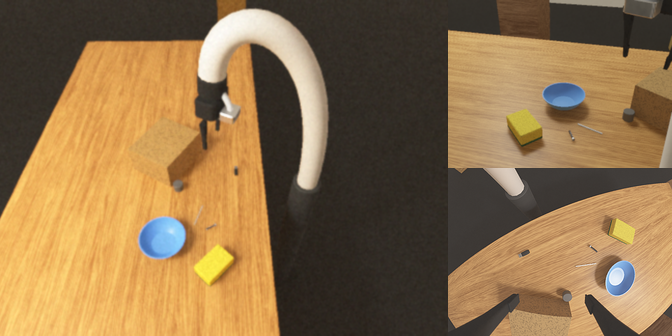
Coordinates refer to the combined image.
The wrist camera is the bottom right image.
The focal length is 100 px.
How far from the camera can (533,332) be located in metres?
0.24

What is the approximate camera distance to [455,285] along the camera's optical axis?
0.33m

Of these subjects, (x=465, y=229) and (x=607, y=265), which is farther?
(x=465, y=229)

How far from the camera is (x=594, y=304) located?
7.8 centimetres

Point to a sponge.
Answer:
(621, 231)

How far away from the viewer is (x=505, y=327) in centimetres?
34.5

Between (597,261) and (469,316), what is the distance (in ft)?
2.29

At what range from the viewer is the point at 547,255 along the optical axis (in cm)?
33.4

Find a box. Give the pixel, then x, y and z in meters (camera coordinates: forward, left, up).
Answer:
[540,317], at (0.242, 0.052, -0.176)

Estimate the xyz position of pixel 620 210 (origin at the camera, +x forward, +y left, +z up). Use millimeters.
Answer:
(332, -231, 160)

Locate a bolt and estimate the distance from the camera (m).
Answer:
[593, 248], 0.330 m

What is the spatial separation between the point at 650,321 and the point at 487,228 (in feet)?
5.62

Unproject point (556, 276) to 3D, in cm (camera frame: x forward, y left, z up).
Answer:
(33.8, 1.3, -8.0)

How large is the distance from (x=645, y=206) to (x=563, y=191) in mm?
883

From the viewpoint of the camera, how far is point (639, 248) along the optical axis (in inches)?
13.45

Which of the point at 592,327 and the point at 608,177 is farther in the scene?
the point at 608,177

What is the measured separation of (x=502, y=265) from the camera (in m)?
0.33

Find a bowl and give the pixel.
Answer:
[620, 278]

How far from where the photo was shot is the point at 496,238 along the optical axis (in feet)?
3.34

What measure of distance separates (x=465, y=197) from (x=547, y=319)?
1870 millimetres

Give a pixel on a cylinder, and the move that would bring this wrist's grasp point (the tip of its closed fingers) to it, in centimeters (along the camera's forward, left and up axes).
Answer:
(567, 295), offset (21.0, -3.2, -8.9)

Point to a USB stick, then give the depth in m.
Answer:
(524, 253), 0.324 m
